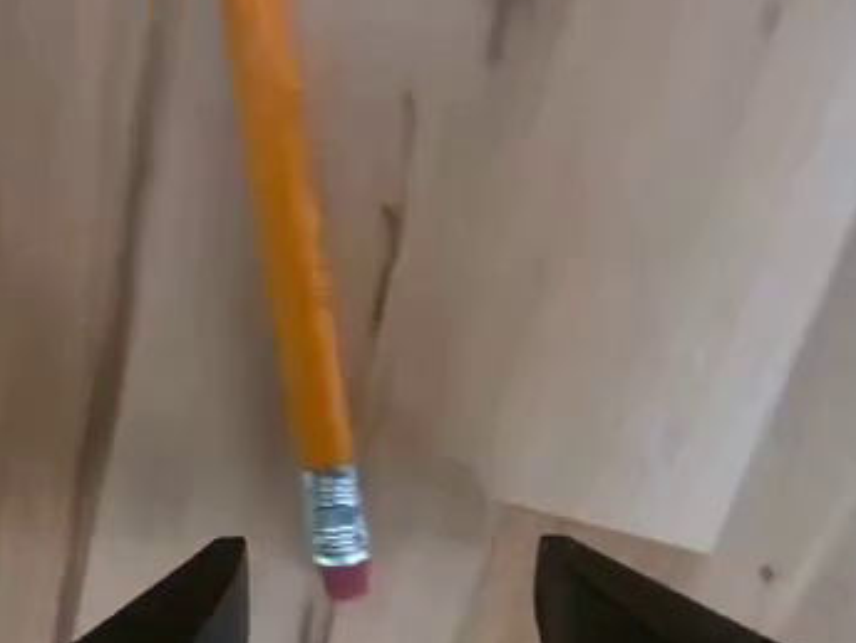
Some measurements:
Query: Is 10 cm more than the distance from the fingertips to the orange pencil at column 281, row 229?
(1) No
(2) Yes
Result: 2
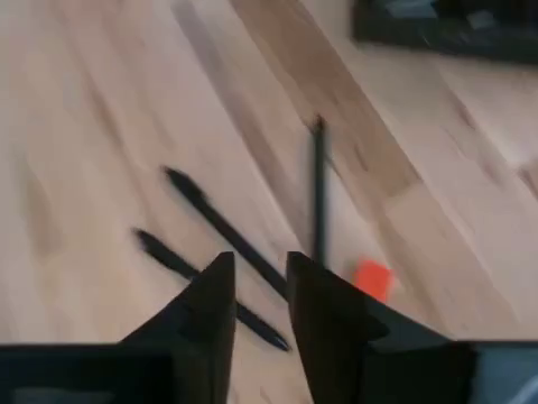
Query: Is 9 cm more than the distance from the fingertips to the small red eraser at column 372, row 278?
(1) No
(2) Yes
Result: 1
